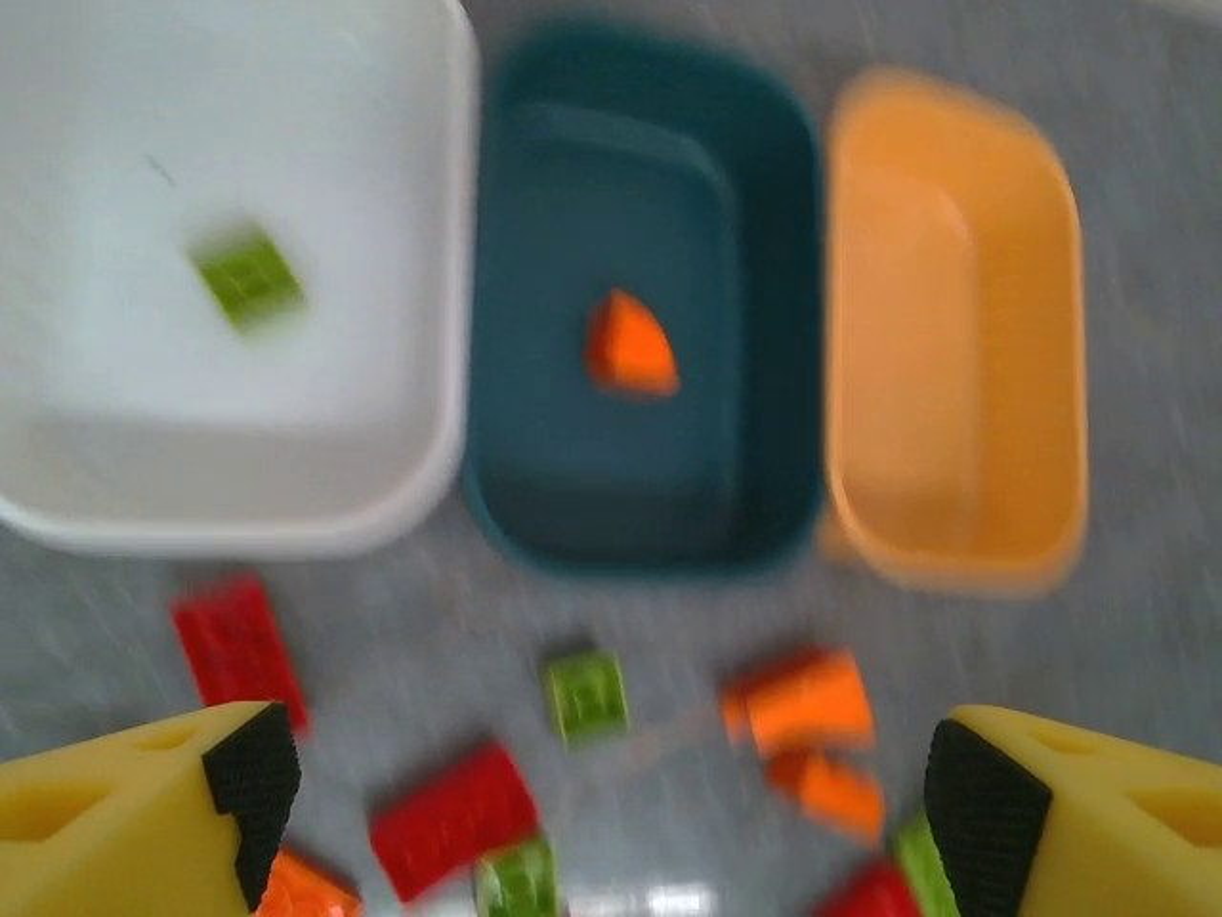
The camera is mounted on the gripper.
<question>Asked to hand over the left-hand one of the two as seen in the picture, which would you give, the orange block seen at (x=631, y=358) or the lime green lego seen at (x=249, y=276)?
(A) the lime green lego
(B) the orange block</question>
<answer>A</answer>
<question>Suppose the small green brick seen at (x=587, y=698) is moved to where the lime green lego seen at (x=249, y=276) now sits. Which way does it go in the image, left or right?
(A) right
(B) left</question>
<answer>B</answer>
